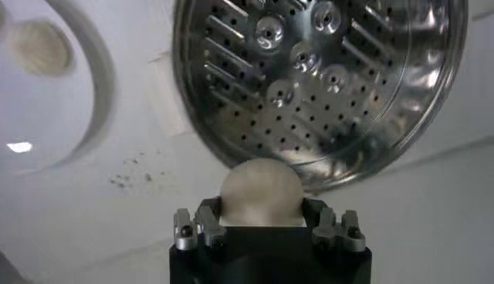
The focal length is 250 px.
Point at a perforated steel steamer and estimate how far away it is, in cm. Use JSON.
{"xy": [324, 85], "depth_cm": 33.0}
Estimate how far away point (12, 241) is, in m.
0.514
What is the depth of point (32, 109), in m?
0.432
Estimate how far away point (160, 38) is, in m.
0.423
